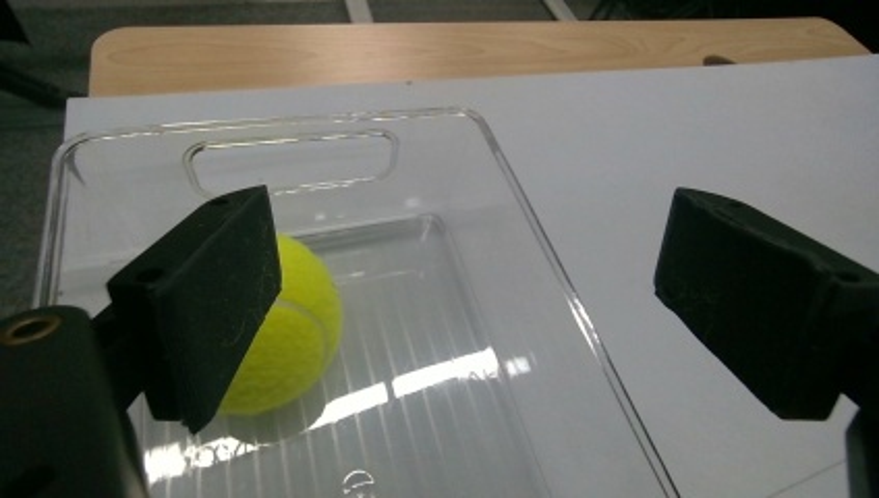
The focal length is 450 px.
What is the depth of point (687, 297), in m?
0.085
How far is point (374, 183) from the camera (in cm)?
26.2
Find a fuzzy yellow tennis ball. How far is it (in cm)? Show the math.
Location: (295, 345)
Edge pixels: (267, 409), (319, 258)
Apparent span = sqrt((319 - 267)^2 + (409 - 258)^2) = 160 px
Physical span ≈ 5.8 cm
Distance = focal length * physical span / apparent span = 450 * 5.8 / 160 = 16.3 cm
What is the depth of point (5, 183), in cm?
94.6
